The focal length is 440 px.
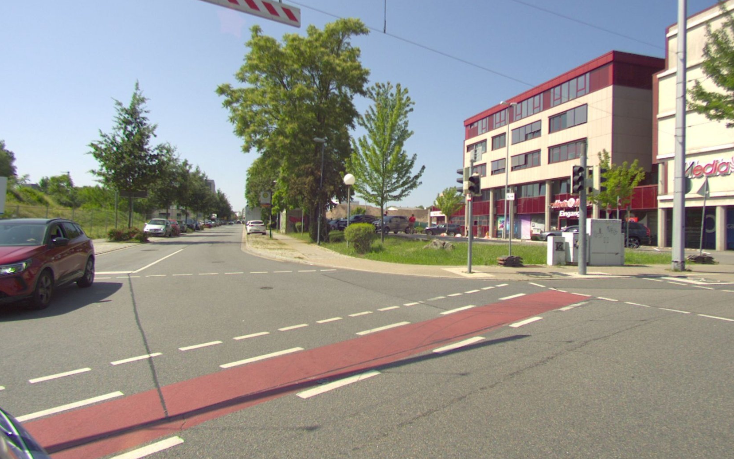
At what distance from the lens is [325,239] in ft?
87.1

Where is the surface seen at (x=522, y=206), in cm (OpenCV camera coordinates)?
(2068, -295, 5875)

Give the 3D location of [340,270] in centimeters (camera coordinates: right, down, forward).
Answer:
(-86, 128, 1421)

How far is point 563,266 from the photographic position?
15.2 metres

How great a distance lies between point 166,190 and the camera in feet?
140

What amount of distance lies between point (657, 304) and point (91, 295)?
1160 cm

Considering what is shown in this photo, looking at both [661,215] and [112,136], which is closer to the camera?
[112,136]

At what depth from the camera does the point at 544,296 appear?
30.7 feet

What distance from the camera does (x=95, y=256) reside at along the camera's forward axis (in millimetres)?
11204

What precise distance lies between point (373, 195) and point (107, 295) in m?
15.6

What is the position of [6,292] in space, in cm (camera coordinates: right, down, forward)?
(-612, 103, 755)

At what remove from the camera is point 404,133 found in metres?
22.9

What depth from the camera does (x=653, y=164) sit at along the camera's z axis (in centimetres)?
3891

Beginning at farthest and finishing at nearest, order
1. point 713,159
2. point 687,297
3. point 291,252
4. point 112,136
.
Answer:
point 713,159
point 112,136
point 291,252
point 687,297

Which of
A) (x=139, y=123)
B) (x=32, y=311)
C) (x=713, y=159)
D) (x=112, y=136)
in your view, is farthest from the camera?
(x=713, y=159)

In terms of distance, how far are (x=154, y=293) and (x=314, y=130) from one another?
66.3 ft

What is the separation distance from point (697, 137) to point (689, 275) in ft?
92.9

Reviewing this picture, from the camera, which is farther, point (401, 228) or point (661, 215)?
point (661, 215)

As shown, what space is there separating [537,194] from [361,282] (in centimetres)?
5063

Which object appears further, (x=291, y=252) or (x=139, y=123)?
(x=139, y=123)

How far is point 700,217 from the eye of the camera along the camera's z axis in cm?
4035

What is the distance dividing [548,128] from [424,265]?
143 ft

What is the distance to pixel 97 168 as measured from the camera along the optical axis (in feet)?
89.4
